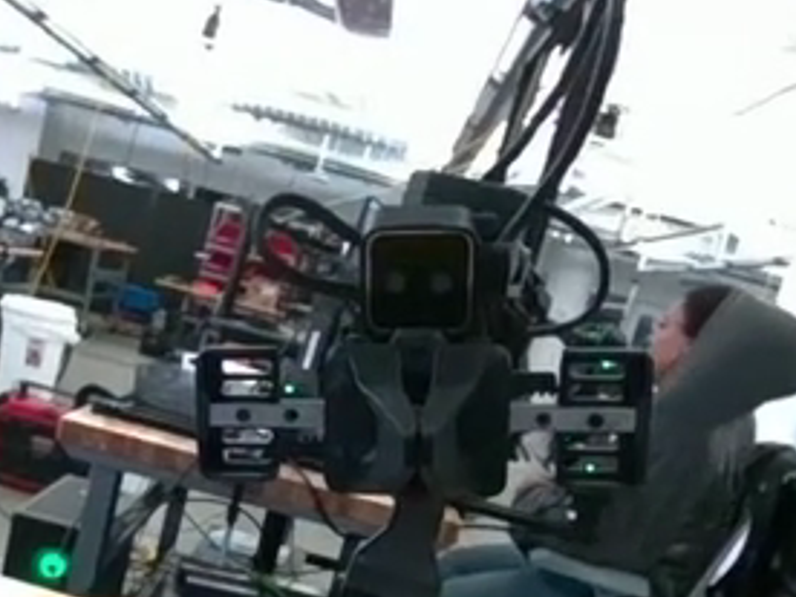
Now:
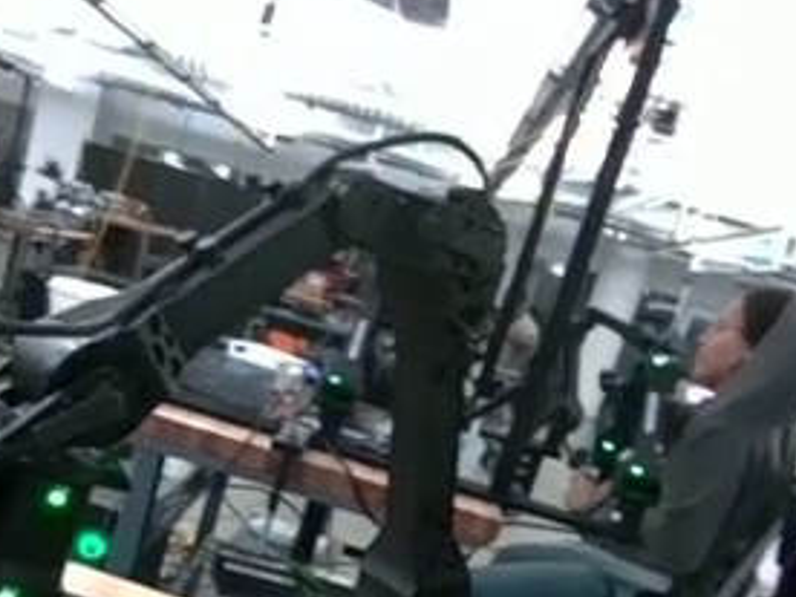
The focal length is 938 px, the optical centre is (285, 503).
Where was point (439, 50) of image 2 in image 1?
[383, 59]
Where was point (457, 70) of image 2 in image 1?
[402, 78]
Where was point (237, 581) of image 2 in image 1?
[201, 594]
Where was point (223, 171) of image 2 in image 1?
[172, 184]
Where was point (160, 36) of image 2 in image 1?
[103, 51]
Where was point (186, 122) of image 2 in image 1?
[133, 136]
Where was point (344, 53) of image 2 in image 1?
[288, 64]
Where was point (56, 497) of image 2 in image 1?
moved
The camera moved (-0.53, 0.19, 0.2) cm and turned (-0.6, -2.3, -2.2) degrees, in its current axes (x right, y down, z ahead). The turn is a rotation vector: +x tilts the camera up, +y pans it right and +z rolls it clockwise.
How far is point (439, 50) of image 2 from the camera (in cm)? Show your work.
Same point in image 1: (383, 59)
Lens distortion: small
With the camera's turn undone = (383, 59) rotated by (0.6, 2.3, 2.2) degrees = (439, 49)
Parallax in y = 49 - 50 = -1 px, too small to triangulate
Estimated depth ≈ 477.4 cm
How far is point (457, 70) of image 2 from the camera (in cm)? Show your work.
Same point in image 1: (402, 78)
Lens distortion: small
With the camera's turn undone = (402, 78) rotated by (0.6, 2.3, 2.2) degrees = (458, 69)
Parallax in x = 458 - 457 = 1 px, too small to triangulate
Estimated depth ≈ 479.4 cm
